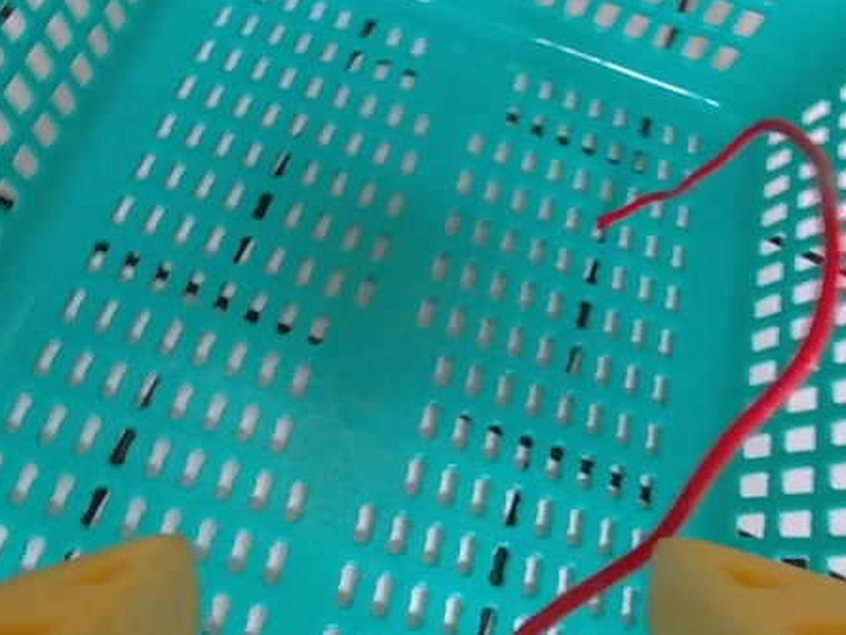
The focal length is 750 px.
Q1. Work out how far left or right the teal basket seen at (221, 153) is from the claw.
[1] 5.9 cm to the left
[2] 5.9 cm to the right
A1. 1

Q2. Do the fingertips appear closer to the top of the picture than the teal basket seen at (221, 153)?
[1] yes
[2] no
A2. 2

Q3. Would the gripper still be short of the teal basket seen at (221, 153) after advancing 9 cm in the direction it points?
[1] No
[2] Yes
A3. 2

